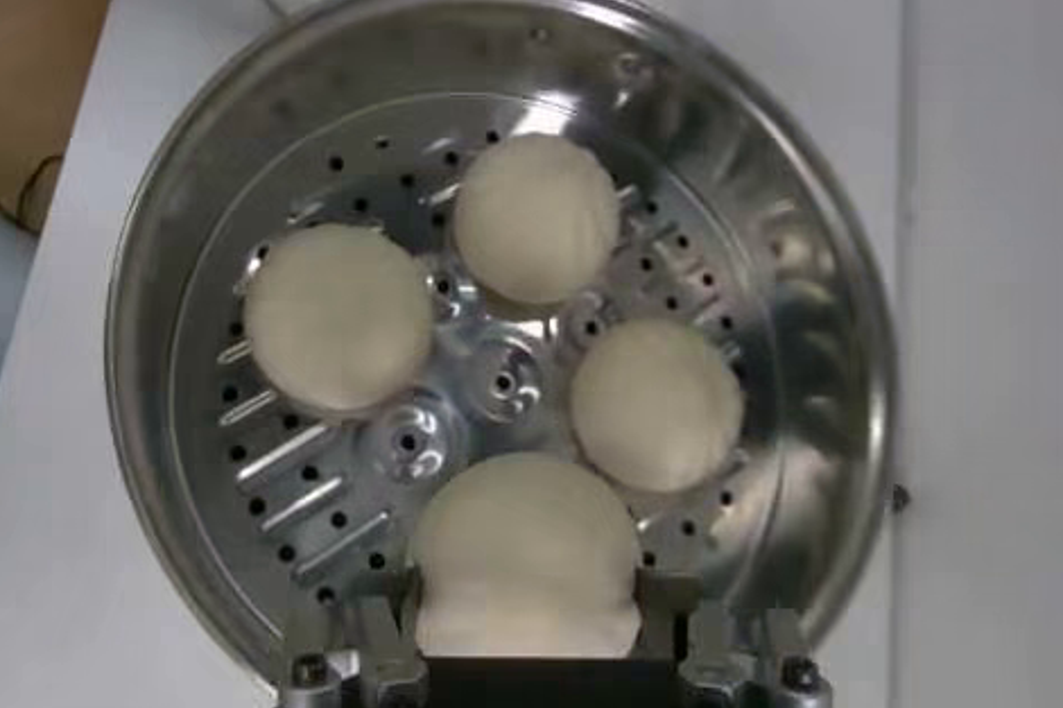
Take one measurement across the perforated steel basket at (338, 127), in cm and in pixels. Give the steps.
True size ≈ 29.1 cm
Edge pixels: (108, 346), (882, 298)
Size in pixels = sqrt((882 - 108)^2 + (346 - 298)^2) = 775 px
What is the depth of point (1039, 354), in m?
0.547
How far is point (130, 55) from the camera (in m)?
0.481
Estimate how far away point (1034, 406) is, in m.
0.544
